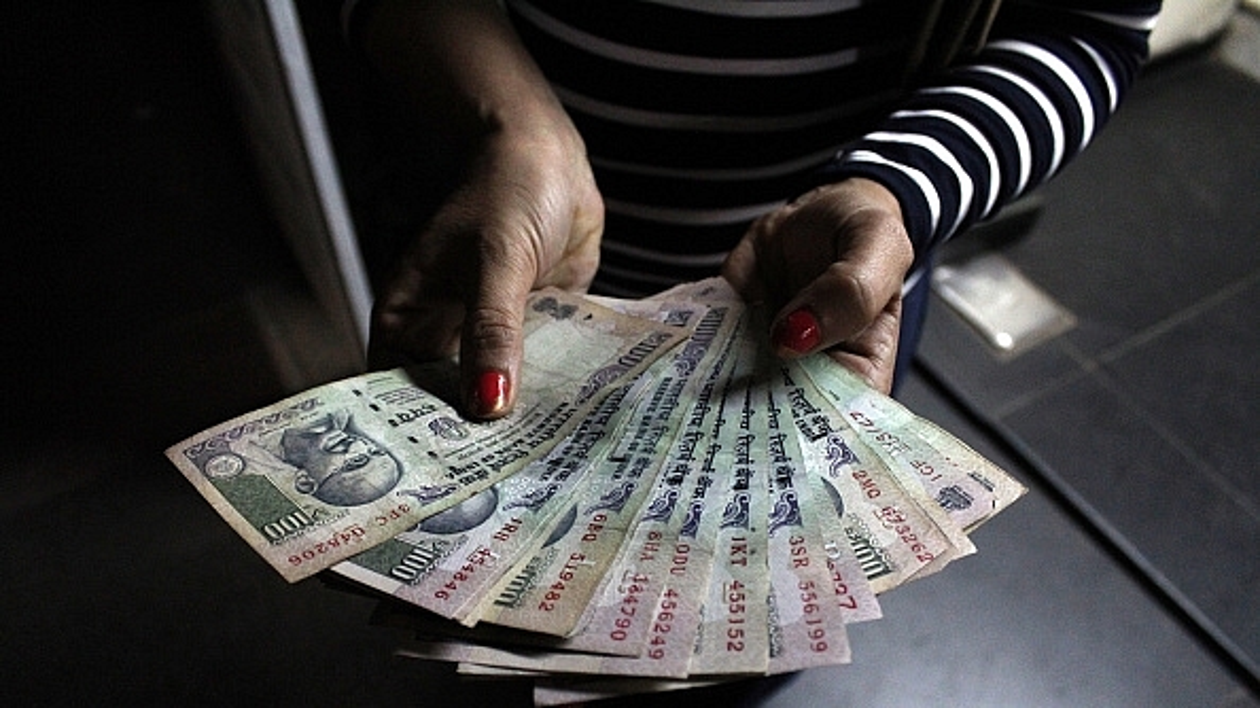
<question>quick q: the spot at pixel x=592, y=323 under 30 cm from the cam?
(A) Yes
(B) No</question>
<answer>(B)</answer>
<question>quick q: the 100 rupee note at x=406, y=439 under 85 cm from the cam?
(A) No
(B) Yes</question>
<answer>(B)</answer>
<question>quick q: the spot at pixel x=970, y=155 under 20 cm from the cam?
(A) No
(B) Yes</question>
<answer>(A)</answer>
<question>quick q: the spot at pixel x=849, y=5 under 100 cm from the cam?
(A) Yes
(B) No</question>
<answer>(A)</answer>
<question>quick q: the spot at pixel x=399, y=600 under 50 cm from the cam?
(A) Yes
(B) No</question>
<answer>(A)</answer>
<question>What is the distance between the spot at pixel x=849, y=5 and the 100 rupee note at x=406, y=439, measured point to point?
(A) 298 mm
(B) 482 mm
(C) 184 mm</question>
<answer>(C)</answer>
